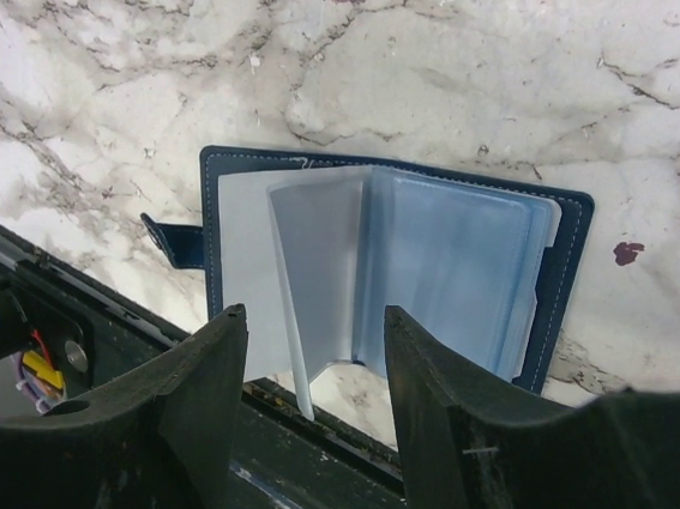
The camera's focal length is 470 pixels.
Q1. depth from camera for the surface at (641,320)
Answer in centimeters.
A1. 16.6cm

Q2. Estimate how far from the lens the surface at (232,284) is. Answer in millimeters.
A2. 198mm

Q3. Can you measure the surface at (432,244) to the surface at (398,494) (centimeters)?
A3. 15.6cm

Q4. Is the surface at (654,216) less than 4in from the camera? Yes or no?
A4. no

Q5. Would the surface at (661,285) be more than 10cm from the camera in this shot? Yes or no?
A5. yes

